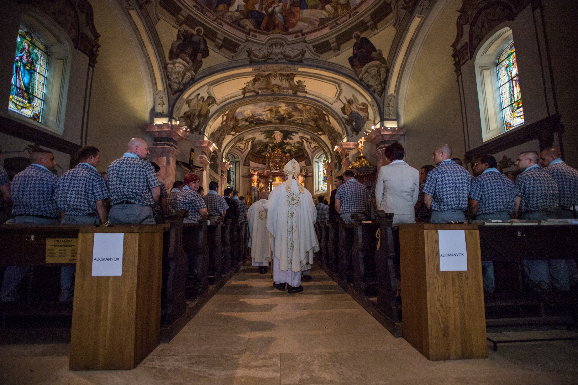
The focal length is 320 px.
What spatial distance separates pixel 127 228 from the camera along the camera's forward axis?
2.04 meters

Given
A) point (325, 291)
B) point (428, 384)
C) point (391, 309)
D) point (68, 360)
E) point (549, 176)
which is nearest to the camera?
point (428, 384)

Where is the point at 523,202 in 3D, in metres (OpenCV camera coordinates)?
(2.61, 0.11, 3.52)

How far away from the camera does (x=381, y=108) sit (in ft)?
36.0

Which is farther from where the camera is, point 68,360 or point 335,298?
point 335,298

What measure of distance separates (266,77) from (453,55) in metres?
6.68

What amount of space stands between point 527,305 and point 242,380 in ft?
9.16

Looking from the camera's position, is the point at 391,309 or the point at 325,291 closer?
the point at 391,309

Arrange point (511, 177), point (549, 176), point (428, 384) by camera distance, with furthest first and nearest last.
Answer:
1. point (511, 177)
2. point (549, 176)
3. point (428, 384)

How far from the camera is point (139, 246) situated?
80.7 inches

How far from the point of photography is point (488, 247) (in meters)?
2.62

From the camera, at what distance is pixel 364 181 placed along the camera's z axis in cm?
1123

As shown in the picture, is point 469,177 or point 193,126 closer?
point 469,177

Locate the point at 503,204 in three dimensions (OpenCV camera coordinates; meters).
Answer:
(2.23, 0.13, 3.28)

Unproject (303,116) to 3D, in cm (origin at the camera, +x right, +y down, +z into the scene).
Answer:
(71, -376, 1561)

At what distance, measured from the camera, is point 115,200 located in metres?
3.05

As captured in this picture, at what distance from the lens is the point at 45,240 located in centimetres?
255

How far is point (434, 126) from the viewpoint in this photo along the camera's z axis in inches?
363

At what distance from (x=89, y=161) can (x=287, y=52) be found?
9474 mm

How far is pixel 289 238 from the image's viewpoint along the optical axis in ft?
14.5

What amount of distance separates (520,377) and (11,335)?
3650 millimetres

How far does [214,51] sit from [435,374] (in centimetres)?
1128

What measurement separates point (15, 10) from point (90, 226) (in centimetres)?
627
